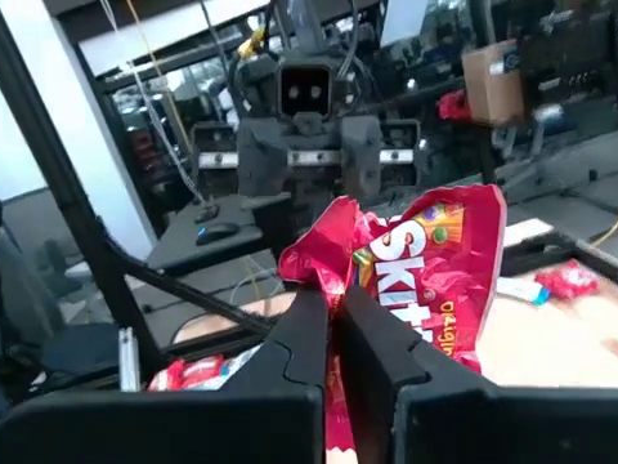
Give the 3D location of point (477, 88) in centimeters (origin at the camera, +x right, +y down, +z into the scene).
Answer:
(92.8, -79.4, 232.0)

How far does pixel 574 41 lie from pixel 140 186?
3.25 m

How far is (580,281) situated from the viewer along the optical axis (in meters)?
0.62

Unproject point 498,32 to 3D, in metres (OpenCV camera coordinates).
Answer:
(1.507, -1.582, 3.328)

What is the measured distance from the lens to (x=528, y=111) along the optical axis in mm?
2174

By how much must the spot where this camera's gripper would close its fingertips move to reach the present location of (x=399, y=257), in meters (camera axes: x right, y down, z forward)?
(0.019, -0.011, 0.015)

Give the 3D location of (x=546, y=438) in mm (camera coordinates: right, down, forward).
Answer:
(20, 18, 36)

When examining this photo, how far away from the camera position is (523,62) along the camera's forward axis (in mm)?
2064

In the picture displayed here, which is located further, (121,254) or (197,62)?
(197,62)

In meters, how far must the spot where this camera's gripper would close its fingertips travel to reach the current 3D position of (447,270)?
0.04

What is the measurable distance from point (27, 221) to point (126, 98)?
1289 mm

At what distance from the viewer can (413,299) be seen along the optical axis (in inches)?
4.79

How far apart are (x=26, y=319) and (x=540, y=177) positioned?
11.423 ft

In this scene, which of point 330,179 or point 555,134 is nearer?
point 330,179

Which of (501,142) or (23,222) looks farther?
(501,142)

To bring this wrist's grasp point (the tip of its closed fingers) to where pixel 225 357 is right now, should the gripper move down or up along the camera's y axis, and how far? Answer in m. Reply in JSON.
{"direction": "down", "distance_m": 0.195}

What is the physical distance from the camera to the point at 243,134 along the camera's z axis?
313mm

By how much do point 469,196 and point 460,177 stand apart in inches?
151.59

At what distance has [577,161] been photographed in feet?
10.93

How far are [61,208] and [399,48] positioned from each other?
3.35 metres

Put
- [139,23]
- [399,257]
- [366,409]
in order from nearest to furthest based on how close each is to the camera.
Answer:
[366,409] < [399,257] < [139,23]

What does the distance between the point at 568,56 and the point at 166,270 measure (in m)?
2.09

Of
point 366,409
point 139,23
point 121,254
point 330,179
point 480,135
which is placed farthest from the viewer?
point 139,23

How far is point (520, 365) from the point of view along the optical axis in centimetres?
51.0

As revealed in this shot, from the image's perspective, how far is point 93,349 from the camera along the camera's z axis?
1589 millimetres

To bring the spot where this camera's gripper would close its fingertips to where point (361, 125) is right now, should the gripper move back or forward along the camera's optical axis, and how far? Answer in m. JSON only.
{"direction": "forward", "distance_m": 0.211}

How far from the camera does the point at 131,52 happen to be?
331.2cm
